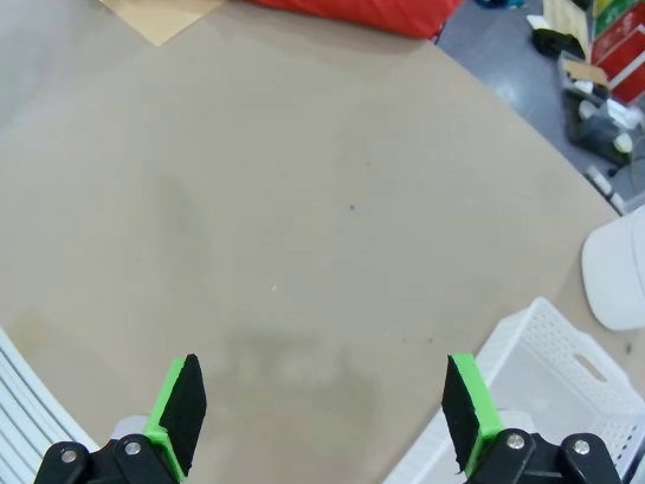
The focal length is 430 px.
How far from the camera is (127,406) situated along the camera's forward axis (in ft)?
1.155

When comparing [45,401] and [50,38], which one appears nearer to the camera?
[45,401]

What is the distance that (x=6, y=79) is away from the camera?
1.379 ft

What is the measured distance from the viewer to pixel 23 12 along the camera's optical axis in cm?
45.0

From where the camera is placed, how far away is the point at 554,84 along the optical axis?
5.556 ft

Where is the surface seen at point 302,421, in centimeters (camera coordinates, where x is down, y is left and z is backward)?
(16.4, 1.9, -37.1)

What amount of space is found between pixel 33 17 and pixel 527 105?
1756 millimetres

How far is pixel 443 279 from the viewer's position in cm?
42.5

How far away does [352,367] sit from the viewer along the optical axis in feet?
1.279

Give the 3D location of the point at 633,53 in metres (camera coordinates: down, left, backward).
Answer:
(-0.894, -1.459, -1.509)

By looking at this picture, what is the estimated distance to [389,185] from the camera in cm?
44.5

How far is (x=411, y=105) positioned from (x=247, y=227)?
23.5 centimetres

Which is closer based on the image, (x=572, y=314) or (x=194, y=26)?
(x=572, y=314)

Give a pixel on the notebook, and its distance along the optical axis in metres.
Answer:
(172, 15), 0.470 metres

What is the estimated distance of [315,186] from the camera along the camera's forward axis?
17.05 inches

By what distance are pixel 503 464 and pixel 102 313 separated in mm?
385

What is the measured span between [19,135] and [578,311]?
2.242 ft

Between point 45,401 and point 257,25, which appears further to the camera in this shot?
point 257,25
